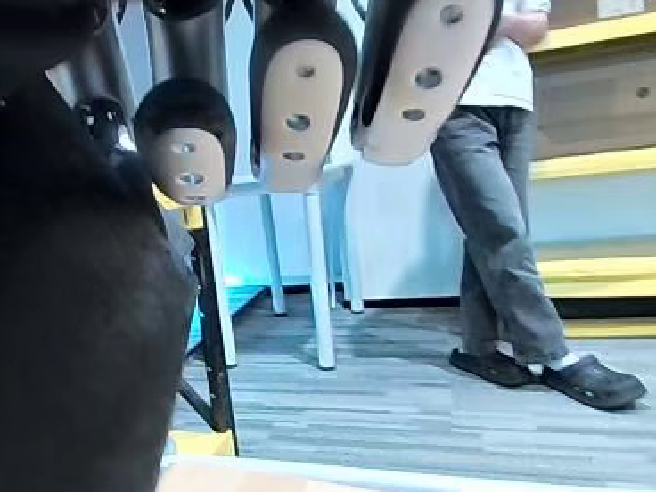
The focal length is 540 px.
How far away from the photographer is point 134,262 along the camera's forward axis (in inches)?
4.43

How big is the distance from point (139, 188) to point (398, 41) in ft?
0.20

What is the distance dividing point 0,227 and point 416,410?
142.4 centimetres

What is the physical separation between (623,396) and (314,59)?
4.667 feet

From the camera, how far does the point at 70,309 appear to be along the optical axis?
0.314ft

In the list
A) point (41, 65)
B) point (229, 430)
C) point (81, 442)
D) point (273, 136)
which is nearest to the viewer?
point (41, 65)

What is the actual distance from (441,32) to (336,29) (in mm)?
21

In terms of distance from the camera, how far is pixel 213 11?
4.40 inches

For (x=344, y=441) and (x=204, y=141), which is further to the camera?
(x=344, y=441)

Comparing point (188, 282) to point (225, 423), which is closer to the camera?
point (188, 282)

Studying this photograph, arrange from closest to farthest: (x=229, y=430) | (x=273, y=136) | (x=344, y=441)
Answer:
(x=273, y=136)
(x=229, y=430)
(x=344, y=441)

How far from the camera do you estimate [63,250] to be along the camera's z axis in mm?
97

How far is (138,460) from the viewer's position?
105 mm

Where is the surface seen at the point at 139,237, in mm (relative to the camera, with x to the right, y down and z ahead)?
(-42, -2, 114)

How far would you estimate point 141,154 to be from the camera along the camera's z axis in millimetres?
105

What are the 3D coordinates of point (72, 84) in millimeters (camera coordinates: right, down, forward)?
(-49, -31, 96)

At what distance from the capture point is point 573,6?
168.9cm

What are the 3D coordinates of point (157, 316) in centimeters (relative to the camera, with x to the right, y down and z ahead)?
(-3.8, 1.6, 11.5)

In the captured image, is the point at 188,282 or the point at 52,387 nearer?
the point at 52,387

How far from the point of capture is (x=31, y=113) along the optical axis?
0.08 metres

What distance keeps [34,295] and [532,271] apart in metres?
1.39

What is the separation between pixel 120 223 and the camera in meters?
0.11

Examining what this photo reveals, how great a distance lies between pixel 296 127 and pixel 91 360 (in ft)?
0.23
